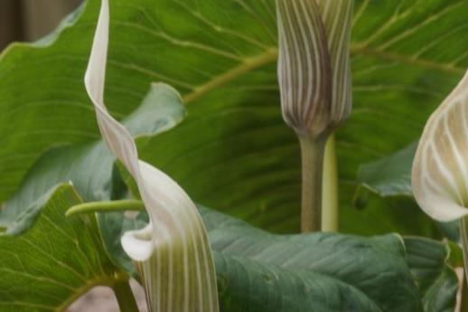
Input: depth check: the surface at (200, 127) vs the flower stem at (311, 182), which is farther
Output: Checking the surface at (200, 127) against the flower stem at (311, 182), the farther from the camera turns out to be the surface at (200, 127).
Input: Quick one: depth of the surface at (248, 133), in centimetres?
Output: Measured from the camera, the surface at (248, 133) is 112.3 centimeters away.
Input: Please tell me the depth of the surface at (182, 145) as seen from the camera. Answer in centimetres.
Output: From the viewpoint of this photo, the surface at (182, 145) is 109.7 centimeters away.
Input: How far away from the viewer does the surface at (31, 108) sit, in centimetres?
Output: The surface at (31, 108) is at a depth of 105.1 centimeters.
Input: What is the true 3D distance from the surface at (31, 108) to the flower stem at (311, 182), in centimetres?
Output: The real-world distance between the surface at (31, 108) and the flower stem at (311, 182) is approximately 21.0 centimeters.
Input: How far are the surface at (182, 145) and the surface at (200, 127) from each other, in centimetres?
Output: The direct distance between the surface at (182, 145) and the surface at (200, 127) works out to 1.4 centimeters.
